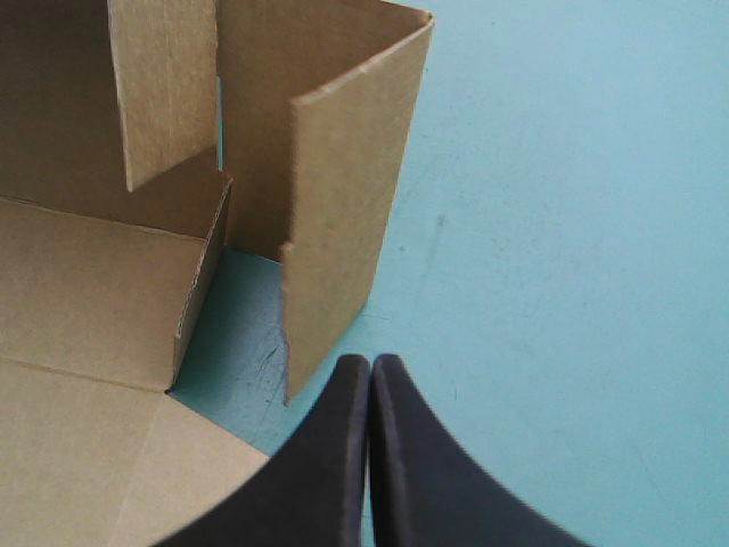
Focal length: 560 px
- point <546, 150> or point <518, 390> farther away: point <546, 150>
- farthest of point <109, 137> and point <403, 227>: point <403, 227>
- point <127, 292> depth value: 347 mm
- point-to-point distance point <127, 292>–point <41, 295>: 48 mm
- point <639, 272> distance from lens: 399 mm
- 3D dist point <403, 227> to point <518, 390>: 130 mm
